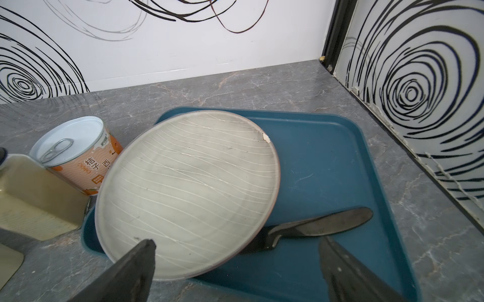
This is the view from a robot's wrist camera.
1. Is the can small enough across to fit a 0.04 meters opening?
no
